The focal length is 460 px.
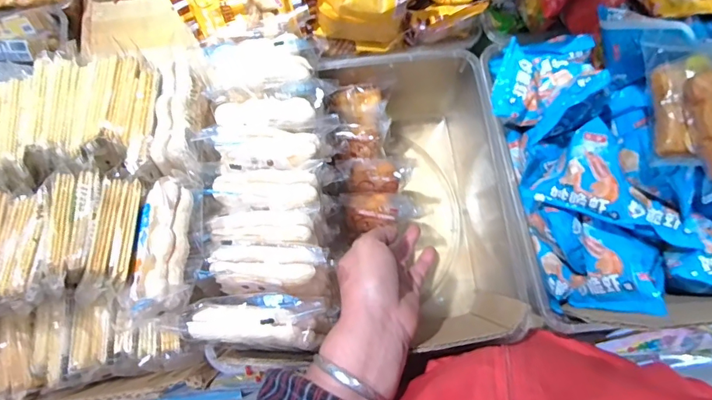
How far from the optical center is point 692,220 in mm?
404

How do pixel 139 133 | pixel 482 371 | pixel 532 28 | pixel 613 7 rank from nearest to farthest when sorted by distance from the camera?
pixel 482 371 < pixel 139 133 < pixel 613 7 < pixel 532 28

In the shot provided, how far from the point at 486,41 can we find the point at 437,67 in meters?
0.102

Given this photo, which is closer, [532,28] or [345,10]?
[345,10]

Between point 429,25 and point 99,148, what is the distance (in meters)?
0.333

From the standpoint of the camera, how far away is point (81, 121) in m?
0.380

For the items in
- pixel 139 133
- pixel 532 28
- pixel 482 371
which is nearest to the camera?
pixel 482 371

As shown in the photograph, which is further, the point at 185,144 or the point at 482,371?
the point at 185,144

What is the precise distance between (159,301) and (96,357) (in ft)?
0.413

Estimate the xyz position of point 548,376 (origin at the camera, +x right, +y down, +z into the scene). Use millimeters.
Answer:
(131, 120, 324)

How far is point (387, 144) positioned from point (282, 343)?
0.330 metres

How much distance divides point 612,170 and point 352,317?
0.235 metres

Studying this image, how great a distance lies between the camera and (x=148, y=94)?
37.8 cm

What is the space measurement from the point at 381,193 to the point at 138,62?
274 mm

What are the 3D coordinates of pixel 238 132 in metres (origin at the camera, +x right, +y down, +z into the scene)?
(-0.103, -0.059, 0.399)

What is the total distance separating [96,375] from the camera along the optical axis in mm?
422

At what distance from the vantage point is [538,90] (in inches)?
17.36

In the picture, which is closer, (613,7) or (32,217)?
(32,217)

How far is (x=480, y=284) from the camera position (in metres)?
0.564

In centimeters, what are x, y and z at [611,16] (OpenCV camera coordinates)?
(22.8, -16.4, 41.3)

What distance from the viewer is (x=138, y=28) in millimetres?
753

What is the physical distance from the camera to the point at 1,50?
0.679m

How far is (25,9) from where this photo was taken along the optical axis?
0.698 metres
